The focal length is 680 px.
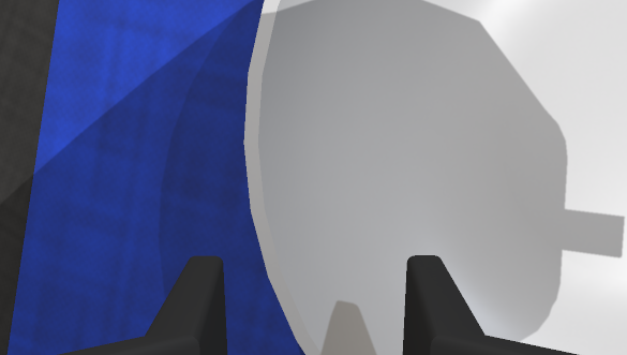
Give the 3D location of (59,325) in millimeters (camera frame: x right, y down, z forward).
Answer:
(-75, 43, 201)

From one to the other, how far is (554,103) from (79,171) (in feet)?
0.418

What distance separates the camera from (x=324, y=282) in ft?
0.465

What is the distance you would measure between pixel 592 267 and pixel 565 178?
20 mm

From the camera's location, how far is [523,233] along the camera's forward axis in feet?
0.499

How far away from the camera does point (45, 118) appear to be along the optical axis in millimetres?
196

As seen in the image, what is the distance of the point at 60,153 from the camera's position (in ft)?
0.640

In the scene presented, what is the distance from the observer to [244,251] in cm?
17.9

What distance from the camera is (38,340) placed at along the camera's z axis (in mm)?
204

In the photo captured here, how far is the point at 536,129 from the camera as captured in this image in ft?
0.490

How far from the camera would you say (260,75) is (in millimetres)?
132

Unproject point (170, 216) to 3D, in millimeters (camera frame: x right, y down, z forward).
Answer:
(-39, 10, 185)

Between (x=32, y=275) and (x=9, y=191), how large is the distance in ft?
0.085
